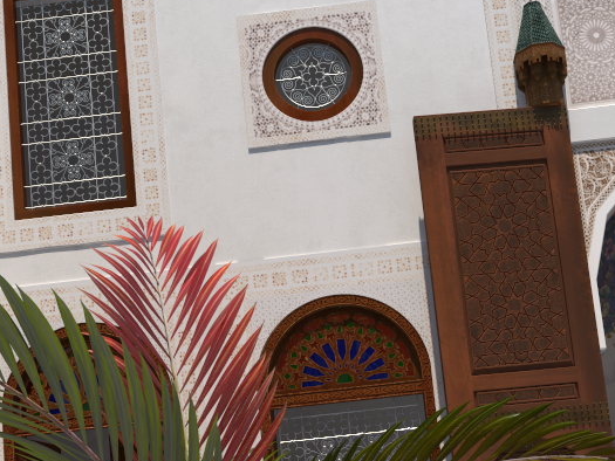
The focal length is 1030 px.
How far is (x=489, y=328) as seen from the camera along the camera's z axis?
3672 mm

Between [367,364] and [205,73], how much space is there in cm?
132

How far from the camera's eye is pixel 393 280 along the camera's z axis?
12.6 ft

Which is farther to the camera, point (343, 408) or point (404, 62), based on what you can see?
point (343, 408)

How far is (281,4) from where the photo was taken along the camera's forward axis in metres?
4.27

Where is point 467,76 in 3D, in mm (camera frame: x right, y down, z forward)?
(619, -579, 4101)

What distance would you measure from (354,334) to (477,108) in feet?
3.26

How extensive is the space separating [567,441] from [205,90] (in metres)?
2.08

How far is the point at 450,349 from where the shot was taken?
11.9 feet

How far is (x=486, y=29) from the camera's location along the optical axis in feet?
13.6

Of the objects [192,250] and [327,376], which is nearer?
[192,250]

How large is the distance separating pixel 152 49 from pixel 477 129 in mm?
1315

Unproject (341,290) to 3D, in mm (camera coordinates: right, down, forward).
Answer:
(127, 225, 3856)

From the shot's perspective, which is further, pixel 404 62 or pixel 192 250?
pixel 404 62

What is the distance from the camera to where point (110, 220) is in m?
4.03

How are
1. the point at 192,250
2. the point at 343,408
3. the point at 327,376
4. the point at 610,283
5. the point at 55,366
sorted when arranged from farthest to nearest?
1. the point at 343,408
2. the point at 610,283
3. the point at 327,376
4. the point at 192,250
5. the point at 55,366

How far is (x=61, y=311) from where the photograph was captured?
2414 mm

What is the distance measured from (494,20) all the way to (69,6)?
3.70 m

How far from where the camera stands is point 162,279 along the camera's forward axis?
3.93 metres

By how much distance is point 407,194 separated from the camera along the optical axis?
13.0 ft

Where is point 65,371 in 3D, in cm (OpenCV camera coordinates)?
(-58, 33, 245)

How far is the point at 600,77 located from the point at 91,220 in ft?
6.60

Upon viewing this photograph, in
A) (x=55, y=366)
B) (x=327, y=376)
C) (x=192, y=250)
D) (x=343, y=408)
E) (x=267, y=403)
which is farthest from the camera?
(x=343, y=408)
